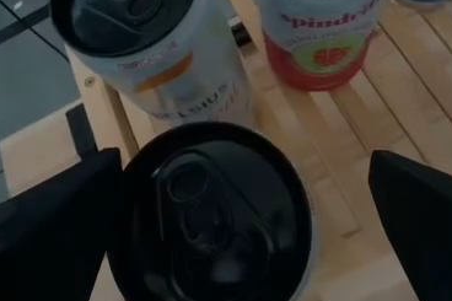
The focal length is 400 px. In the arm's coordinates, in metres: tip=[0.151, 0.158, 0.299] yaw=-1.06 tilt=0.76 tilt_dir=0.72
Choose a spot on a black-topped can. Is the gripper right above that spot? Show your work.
Black-topped can: at (213, 227)
Going straight down, the gripper lands at: (251, 171)
Gap right in the picture ≈ -0.010 m
Gap up in the picture ≈ -0.016 m
Picture right, in the arm's axes = (cos(yaw), sin(yaw)) = (cos(-1.06), sin(-1.06)) = (0.489, -0.872)
Picture up, in the arm's axes = (-sin(yaw), cos(yaw)) = (0.872, 0.489)
Move = gap right × picture right + gap up × picture up = -0.010 × (0.489, -0.872) + (-0.016) × (0.872, 0.489) = (-0.019, 0.001) m
New position = tip + move = (0.151, 0.158) + (-0.019, 0.001) = (0.132, 0.159) m
Distance to move = √((-0.019)² + 0.001²) = 0.019 m
Lined up (within 0.02 m)? 0.019 < 0.02, so yes
